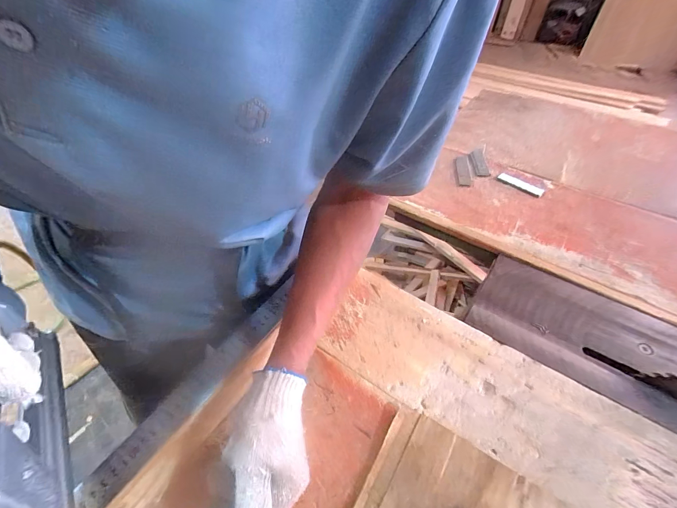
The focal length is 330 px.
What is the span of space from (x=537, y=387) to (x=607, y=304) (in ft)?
0.61

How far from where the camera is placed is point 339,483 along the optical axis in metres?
0.32

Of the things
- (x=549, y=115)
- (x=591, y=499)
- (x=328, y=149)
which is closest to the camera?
(x=328, y=149)

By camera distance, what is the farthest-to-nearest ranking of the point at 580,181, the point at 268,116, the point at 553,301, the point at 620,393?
1. the point at 580,181
2. the point at 553,301
3. the point at 620,393
4. the point at 268,116

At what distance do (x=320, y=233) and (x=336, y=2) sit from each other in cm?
22.6

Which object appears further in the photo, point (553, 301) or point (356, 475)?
point (553, 301)

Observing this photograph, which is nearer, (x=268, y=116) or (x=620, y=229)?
(x=268, y=116)

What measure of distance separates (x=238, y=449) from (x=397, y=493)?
0.518 feet

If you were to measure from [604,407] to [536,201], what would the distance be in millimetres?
396

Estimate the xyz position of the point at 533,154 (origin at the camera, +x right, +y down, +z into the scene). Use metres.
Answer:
(0.454, -0.232, 0.759)

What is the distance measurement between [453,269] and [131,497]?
144.7 cm

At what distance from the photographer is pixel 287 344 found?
0.33 meters

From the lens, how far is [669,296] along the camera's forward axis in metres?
0.47

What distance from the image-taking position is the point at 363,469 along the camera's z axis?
0.33 m

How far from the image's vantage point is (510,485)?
30.1 centimetres

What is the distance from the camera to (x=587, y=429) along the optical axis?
1.181 ft

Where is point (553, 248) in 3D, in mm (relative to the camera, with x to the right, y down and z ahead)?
(357, -9, 541)

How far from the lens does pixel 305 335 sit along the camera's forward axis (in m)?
0.33

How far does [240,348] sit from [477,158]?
0.66 m

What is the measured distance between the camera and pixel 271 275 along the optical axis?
43.5cm

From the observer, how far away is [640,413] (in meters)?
0.37

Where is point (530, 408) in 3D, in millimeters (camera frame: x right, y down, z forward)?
(224, 180, 378)
